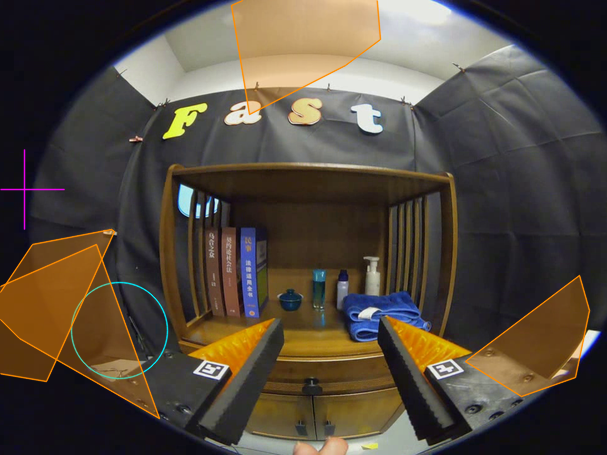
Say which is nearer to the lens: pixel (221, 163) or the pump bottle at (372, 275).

pump bottle at (372, 275)

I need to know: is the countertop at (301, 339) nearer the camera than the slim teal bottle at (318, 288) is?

yes

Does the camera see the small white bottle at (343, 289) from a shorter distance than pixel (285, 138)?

yes

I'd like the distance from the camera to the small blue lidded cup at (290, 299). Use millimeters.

544

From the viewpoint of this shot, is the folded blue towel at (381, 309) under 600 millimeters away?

yes

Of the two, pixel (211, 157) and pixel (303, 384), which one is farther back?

pixel (211, 157)

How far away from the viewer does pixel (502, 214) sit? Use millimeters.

513

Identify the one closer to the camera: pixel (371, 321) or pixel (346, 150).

pixel (371, 321)

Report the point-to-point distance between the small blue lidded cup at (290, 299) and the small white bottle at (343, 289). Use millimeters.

152

